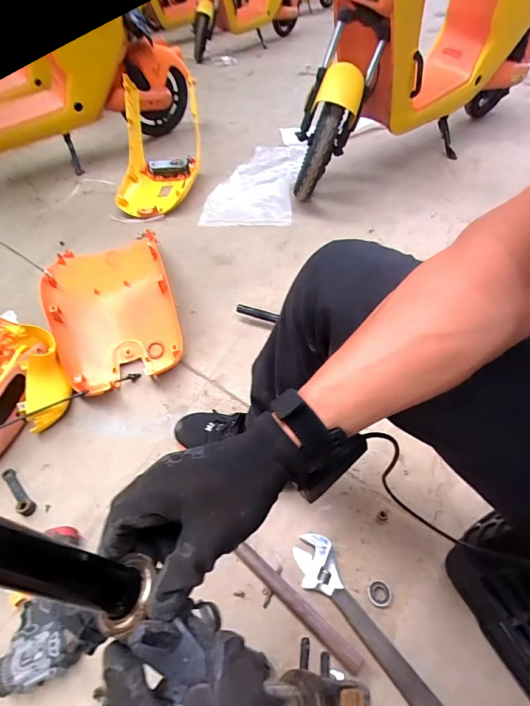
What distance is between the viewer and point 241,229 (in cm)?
135.4

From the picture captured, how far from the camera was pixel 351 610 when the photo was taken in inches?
21.53

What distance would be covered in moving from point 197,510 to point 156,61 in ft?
7.993

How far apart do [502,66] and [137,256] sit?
173.8 centimetres

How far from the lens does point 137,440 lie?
0.781 m

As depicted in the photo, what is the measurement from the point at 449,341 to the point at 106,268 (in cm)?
110.5

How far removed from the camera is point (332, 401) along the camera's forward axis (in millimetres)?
252

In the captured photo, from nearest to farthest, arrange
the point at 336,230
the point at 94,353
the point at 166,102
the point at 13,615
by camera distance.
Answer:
the point at 13,615 → the point at 94,353 → the point at 336,230 → the point at 166,102

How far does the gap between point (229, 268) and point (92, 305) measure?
42.5cm

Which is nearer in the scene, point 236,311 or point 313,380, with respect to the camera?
point 313,380

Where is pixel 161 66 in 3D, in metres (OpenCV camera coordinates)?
(-0.567, -1.567, 1.992)

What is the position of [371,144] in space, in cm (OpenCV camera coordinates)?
(50.3, -98.7, 172.8)

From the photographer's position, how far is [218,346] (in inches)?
37.40

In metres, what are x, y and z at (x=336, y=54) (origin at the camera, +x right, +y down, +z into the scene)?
(0.231, -0.967, 1.180)

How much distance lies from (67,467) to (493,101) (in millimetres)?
2418

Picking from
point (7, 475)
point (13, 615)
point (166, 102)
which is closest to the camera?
point (13, 615)

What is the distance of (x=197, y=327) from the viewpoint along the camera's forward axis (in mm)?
995

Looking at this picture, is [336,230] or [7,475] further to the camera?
[336,230]

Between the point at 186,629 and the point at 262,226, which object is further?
the point at 262,226

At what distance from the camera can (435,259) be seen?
0.264 meters

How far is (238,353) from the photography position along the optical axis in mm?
910

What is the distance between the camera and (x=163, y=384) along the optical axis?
87.0 centimetres

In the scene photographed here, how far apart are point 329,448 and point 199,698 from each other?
16.5cm
